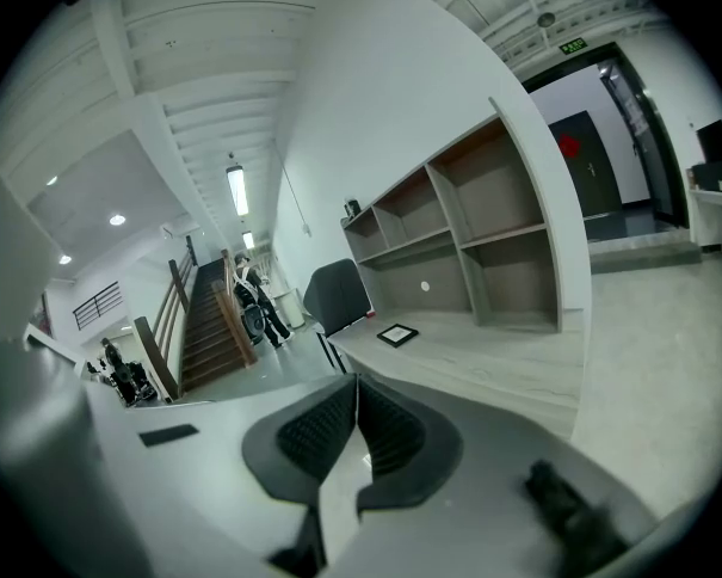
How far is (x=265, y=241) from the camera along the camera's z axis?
395.7 centimetres

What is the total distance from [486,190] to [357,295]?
0.925 metres

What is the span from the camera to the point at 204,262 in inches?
157.00

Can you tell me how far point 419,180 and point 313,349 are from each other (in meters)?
2.071

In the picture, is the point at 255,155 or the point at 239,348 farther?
the point at 239,348

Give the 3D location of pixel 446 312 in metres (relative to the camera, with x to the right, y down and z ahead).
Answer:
(0.375, 0.102, 0.743)

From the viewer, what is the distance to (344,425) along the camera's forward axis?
9.1cm

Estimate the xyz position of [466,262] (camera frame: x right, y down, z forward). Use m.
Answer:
(0.329, -0.084, 0.517)

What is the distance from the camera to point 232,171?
153.5 centimetres

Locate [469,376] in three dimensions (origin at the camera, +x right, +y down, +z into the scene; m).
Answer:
(0.262, 0.212, 0.373)

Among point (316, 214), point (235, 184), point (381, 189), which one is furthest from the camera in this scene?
point (235, 184)

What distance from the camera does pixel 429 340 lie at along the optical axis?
23.52 inches

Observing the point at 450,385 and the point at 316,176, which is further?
the point at 316,176

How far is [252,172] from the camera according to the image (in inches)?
83.94

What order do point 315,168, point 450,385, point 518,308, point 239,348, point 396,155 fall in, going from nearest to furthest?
point 450,385 < point 518,308 < point 396,155 < point 315,168 < point 239,348

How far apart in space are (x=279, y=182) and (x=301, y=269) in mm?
1365

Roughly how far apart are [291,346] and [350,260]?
75.89 inches

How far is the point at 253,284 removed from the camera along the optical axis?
243.0 cm

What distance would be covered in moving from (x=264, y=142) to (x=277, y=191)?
74.2 cm

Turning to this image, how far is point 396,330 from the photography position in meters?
0.761

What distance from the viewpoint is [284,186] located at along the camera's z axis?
202.8 cm

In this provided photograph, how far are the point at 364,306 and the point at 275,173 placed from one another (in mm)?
2333

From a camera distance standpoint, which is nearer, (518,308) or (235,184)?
(518,308)
